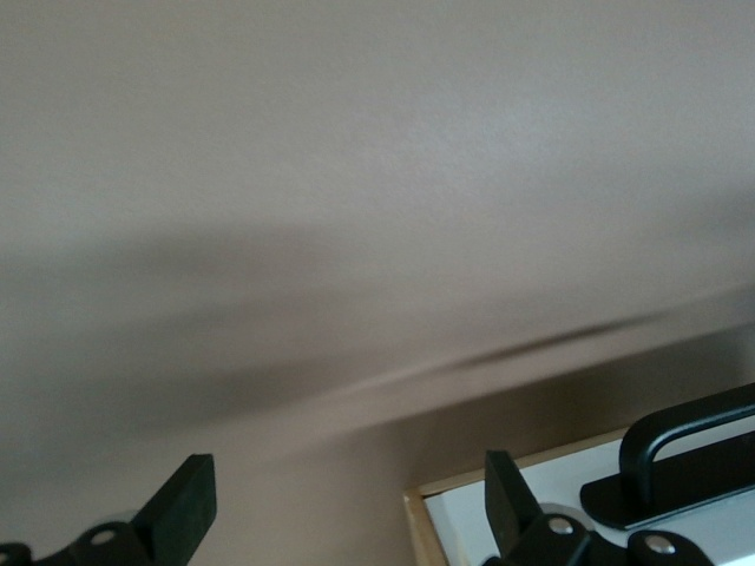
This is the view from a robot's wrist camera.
The lateral correction needed for the handle at (697, 454) is to the right.
Only counting the approach direction, the handle at (697, 454) is forward of the fingertip plane by 2.4 inches.
